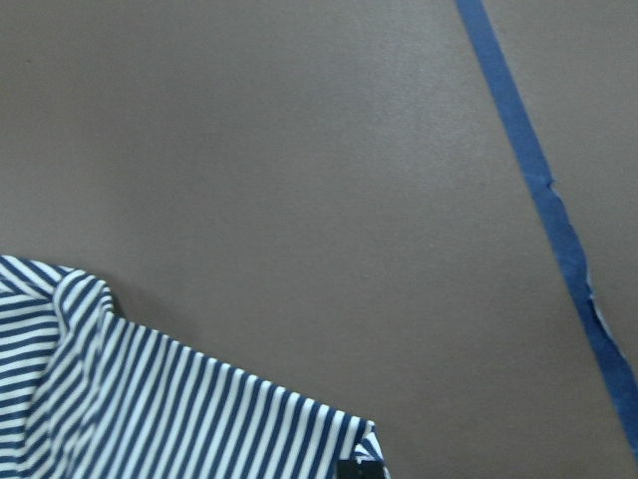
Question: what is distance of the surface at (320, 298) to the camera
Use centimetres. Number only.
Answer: 19.0

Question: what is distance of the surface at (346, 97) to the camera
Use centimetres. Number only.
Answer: 20.4

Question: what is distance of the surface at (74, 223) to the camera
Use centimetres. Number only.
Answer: 22.2

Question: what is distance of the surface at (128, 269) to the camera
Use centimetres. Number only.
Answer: 21.2

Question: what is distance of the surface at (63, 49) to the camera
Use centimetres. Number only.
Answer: 24.3

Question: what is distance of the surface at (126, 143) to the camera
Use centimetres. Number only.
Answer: 22.4

